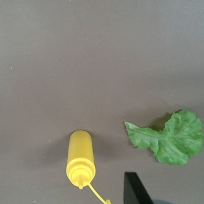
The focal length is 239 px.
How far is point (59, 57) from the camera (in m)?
0.48
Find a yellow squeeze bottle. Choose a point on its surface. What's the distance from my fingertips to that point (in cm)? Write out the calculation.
Where the fingertips would meet: at (56, 177), depth ≈ 16.4 cm
Yellow squeeze bottle: at (80, 157), depth ≈ 38.7 cm
Forward = object depth - fingertip depth = 38.7 - 16.4 = 22.3 cm
Right of the fingertips ≈ 2.5 cm
Down from the fingertips ≈ 4.9 cm
Distance = √(forward² + right² + down²) = √(22.3² + 2.5² + 4.9²) = 23.0 cm
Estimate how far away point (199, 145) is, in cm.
49.7
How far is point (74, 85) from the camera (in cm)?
49.4
